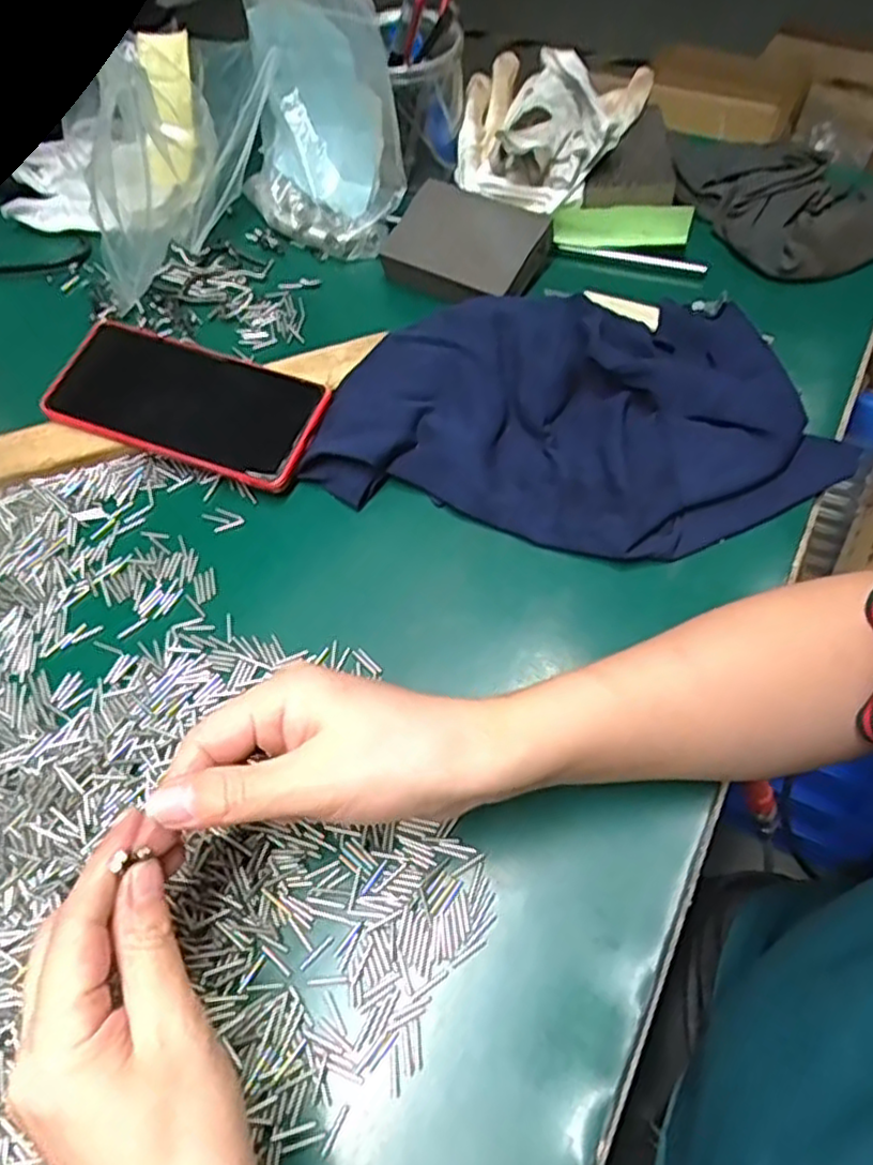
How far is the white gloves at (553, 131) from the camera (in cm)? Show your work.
Edge pixels: (466, 91), (651, 90)
Physical span across the line of sight: about 13.9 cm
Span in the image = sqrt((651 - 466)^2 + (91 - 90)^2) = 185 px
Focal length: about 740 px
Distance from the camera = focal length * physical span / span in the image = 740 * 13.9 / 185 = 55.6 cm
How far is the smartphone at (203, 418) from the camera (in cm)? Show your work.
Edge pixels: (68, 362), (308, 444)
Physical span across the line of sight: about 15.3 cm
Span in the image = sqrt((308 - 68)^2 + (444 - 362)^2) = 254 px
Distance from the camera = focal length * physical span / span in the image = 740 * 15.3 / 254 = 44.6 cm
